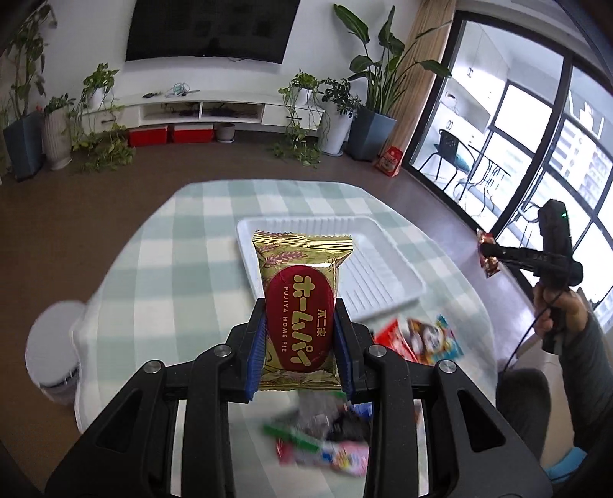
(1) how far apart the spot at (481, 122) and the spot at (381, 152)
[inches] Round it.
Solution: Roughly 82 in.
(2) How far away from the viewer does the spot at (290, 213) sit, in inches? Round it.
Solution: 18 in.
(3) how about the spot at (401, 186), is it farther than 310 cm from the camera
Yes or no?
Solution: no
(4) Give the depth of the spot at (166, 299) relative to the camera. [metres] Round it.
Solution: 0.27 m from the camera.
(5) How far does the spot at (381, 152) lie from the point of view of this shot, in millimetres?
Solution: It's roughly 2245 mm from the lens.
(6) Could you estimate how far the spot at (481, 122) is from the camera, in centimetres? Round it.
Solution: Roughly 240 cm.
